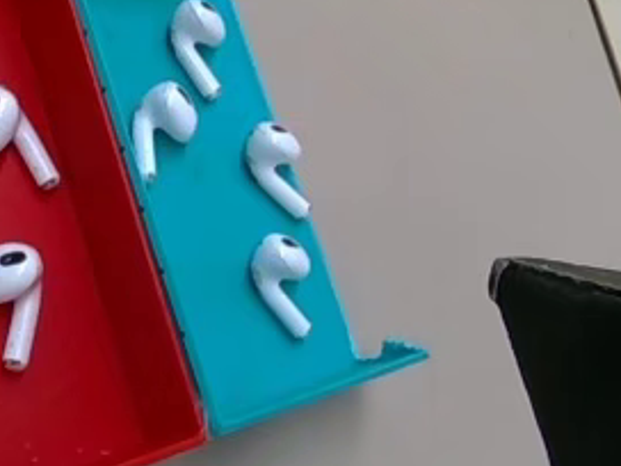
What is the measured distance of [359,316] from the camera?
0.922ft

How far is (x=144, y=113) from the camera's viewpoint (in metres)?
0.252

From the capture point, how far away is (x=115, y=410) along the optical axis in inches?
8.83

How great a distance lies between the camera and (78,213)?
234 millimetres

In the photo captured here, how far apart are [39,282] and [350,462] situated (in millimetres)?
104

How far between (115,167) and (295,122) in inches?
3.41

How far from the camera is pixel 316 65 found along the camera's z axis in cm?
30.3

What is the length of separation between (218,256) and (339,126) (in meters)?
0.070

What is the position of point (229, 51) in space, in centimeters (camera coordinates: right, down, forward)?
(-2.5, -5.7, 28.1)

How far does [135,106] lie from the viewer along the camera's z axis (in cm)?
25.6

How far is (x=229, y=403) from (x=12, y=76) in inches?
4.17

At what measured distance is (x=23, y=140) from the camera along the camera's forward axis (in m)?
0.227

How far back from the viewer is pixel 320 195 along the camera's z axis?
0.287m

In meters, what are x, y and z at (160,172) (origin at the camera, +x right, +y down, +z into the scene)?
(-0.042, -0.017, 0.254)

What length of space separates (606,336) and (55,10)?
182 millimetres

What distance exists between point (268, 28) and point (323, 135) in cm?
4.0

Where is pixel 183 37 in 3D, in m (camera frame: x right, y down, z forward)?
(-0.038, -0.058, 0.267)

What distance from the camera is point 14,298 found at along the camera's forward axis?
0.695 feet
